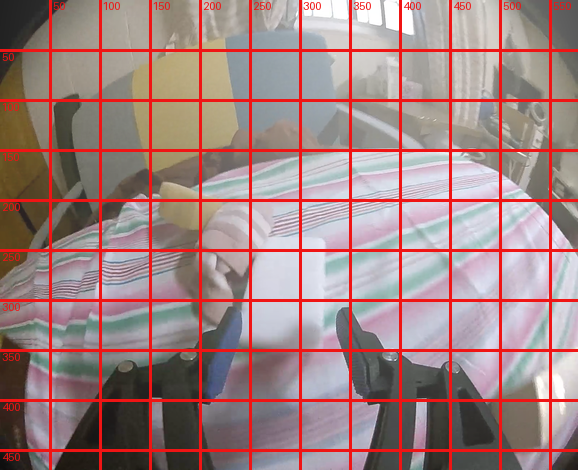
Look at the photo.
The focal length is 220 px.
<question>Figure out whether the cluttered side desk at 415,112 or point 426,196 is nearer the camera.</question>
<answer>point 426,196</answer>
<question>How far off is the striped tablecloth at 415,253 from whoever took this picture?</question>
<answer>approximately 19.1 cm</answer>
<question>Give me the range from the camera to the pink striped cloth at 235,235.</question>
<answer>approximately 16.6 cm</answer>
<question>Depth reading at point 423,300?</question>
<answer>approximately 15.6 cm</answer>
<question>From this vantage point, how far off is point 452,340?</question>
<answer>approximately 12.7 cm</answer>
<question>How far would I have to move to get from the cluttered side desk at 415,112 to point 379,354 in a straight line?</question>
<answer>approximately 92.6 cm</answer>
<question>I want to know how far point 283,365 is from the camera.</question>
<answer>approximately 13.4 cm</answer>
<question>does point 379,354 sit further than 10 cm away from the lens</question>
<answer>no</answer>
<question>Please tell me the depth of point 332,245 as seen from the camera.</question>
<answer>approximately 20.5 cm</answer>
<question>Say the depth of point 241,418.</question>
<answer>approximately 10.9 cm</answer>
